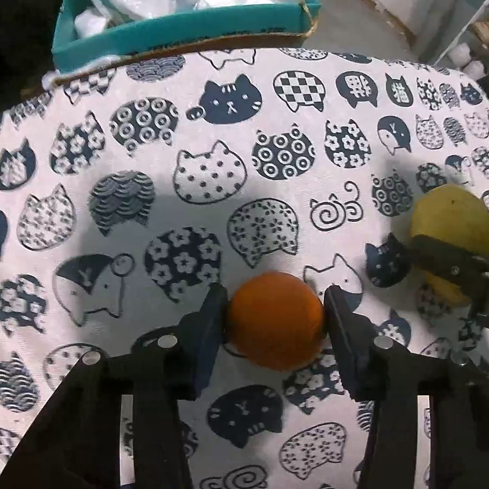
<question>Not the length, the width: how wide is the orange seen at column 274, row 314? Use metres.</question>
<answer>0.040 metres.</answer>
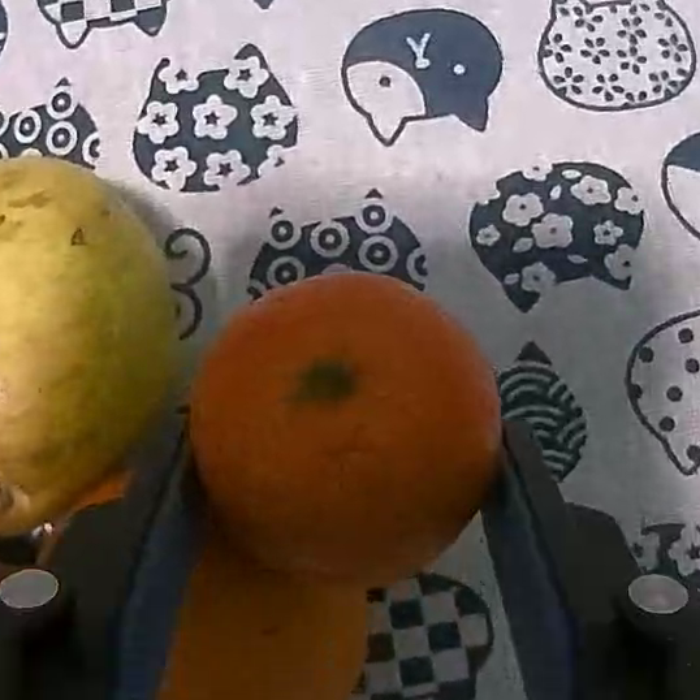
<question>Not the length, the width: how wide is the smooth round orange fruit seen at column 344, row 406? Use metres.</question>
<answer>0.040 metres.</answer>
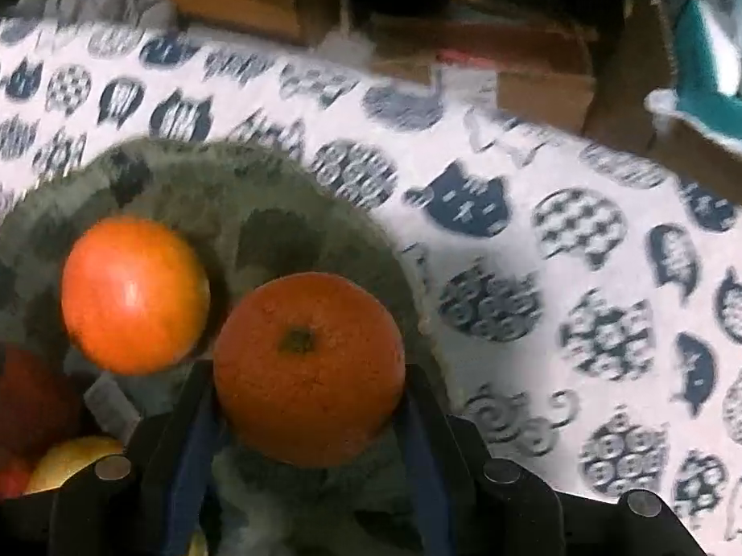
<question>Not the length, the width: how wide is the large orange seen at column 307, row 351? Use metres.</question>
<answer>0.041 metres.</answer>
